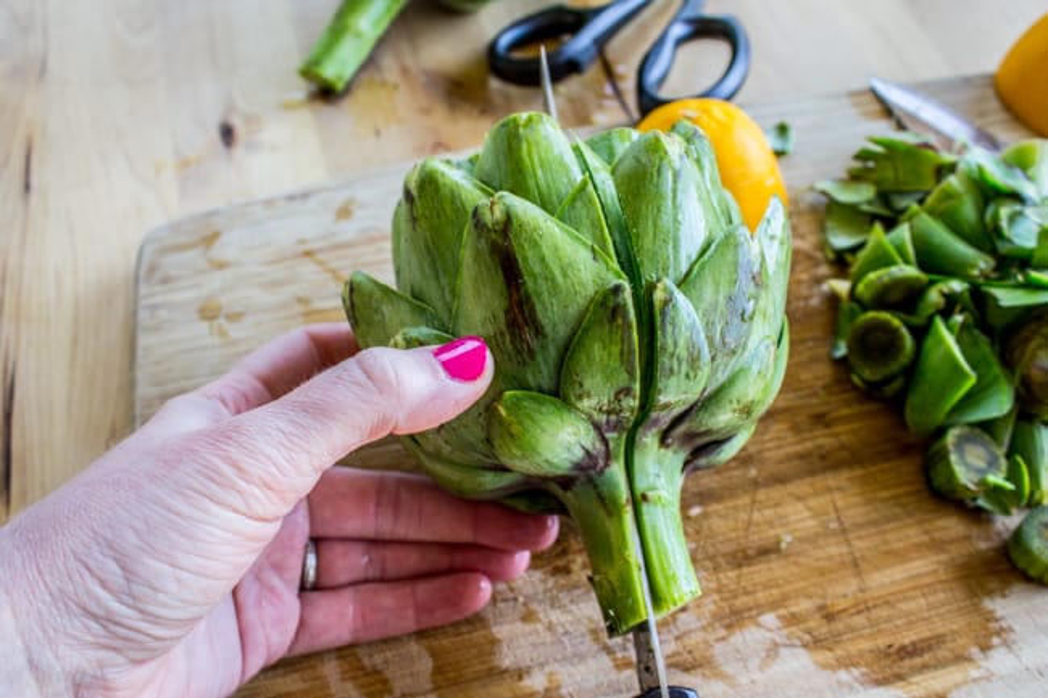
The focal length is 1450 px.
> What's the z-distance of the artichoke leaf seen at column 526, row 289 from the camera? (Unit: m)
0.340 m.
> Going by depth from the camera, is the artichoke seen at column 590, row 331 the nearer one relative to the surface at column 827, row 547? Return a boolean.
True
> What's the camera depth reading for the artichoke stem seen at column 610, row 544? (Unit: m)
0.369 m.
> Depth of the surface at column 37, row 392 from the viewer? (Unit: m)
0.488 m.
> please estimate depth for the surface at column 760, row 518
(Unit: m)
0.433 m.
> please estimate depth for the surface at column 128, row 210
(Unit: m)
0.537 m.
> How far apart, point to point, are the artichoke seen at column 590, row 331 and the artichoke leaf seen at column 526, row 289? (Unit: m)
0.018 m.
